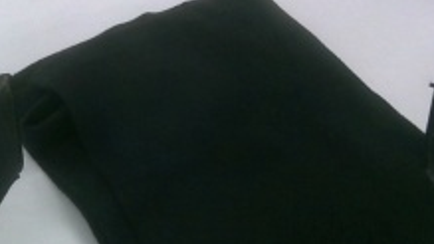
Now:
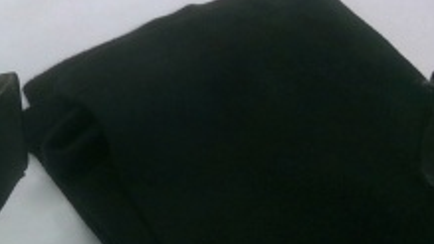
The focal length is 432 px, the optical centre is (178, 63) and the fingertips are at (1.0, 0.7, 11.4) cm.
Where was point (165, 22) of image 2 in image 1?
[125, 27]
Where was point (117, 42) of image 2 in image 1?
[84, 45]
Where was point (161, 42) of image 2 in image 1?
[120, 43]
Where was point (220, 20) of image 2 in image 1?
[172, 25]
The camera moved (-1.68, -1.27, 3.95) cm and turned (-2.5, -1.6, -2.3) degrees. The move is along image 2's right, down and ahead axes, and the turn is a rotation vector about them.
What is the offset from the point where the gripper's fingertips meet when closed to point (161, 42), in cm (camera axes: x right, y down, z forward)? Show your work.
Match in image 1: (120, 43)
Lens distortion: small
Corrected for the turn = (120, 43) rotated by (2.5, 1.6, 2.3) degrees = (133, 22)
Parallax in x = 133 − 161 = -28 px
Pixels from centre = 133 − 178 = -45 px
Depth = (focal length × move right − pixels from centre × move ahead) / parallax = (432 × (-1.68) − (-45) × 3.95) / (-28) = (-725.76 − (-177.75)) / (-28) = -548.01 / (-28) = 19.6 cm
Right of the camera = (x − centre x) × depth / focal length = (161 − 178) × 19.6 / 432 = -0.8 cm
Down from the camera = (y − centre y) × depth / focal length = (42 − 63) × 19.6 / 432 = -1.0 cm
From the fingertips = (right, down, depth) − fingertips = (-0.8, -1.0, 19.6) − (1.0, 0.7, 11.4) = (-1.8, -1.7, 8.2) cm
Between the fingers? no
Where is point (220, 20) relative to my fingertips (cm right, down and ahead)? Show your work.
Match in image 1: (172, 25)
Lens distortion: small
Corrected for the turn = (172, 25) rotated by (2.5, 1.6, 2.3) degrees = (186, 6)
Parallax in x = 186 − 220 = -34 px
Pixels from centre = 186 − 178 = 8 px
Depth = (focal length × move right − pixels from centre × move ahead) / parallax = (432 × (-1.68) − 8 × 3.95) / (-34) = (-725.76 − 31.6) / (-34) = -757.36 / (-34) = 22.3 cm
Right of the camera = (x − centre x) × depth / focal length = (220 − 178) × 22.3 / 432 = 2.2 cm
Down from the camera = (y − centre y) × depth / focal length = (20 − 63) × 22.3 / 432 = -2.2 cm
From the fingertips = (right, down, depth) − fingertips = (2.2, -2.2, 22.3) − (1.0, 0.7, 11.4) = (1.2, -2.9, 10.9) cm
Between the fingers? no
